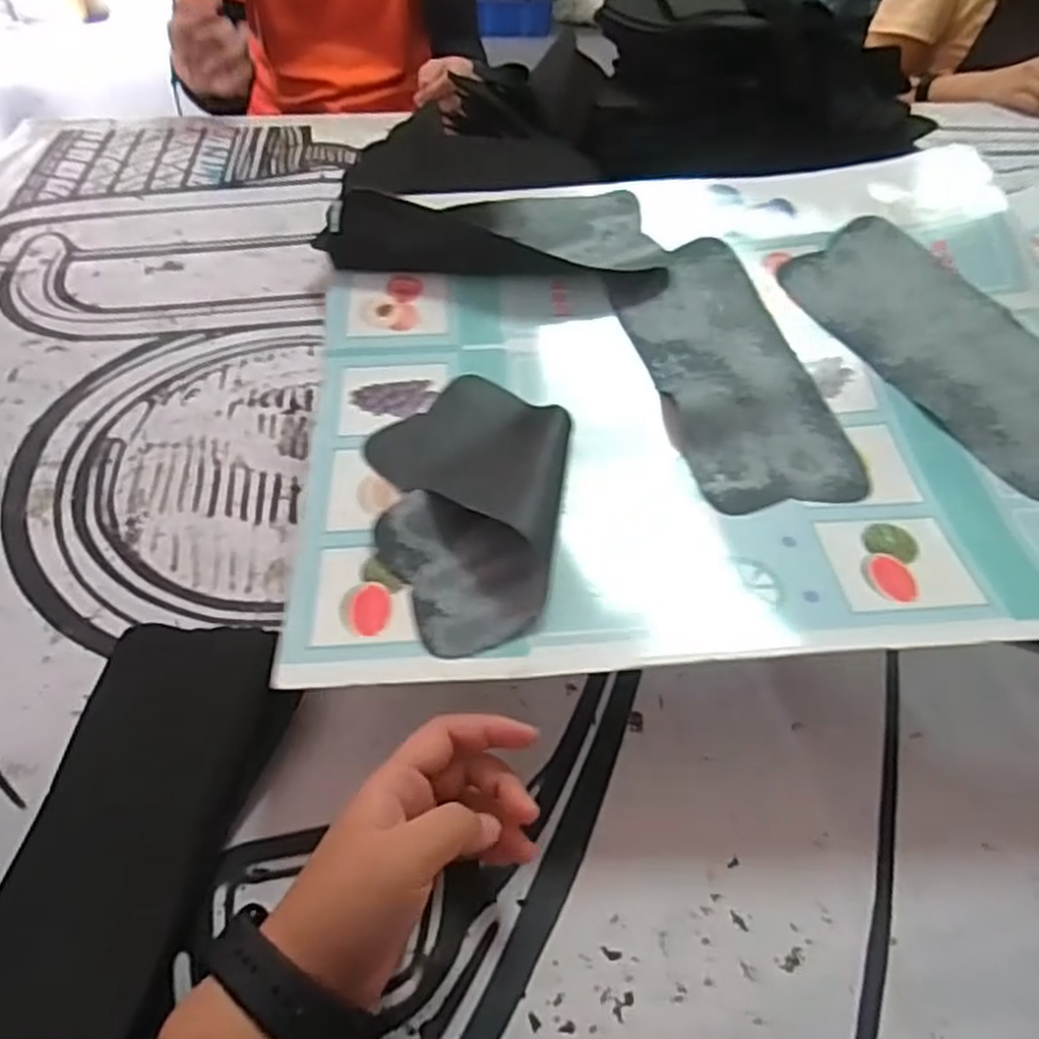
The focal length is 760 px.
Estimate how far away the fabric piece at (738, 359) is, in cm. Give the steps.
Edge pixels: (684, 244), (828, 504)
Real size ≈ 18.7 cm
Apparent size = √((828 - 684)² + (504 - 244)²) = 297 px
Depth = focal length × real size / apparent size = 760 × 18.7 / 297 = 47.9 cm
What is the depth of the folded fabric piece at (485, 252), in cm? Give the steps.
Edge pixels: (322, 230), (664, 252)
Real size ≈ 24.5 cm
Apparent size = √((664 - 322)² + (252 - 230)²) = 343 px
Depth = focal length × real size / apparent size = 760 × 24.5 / 343 = 54.3 cm
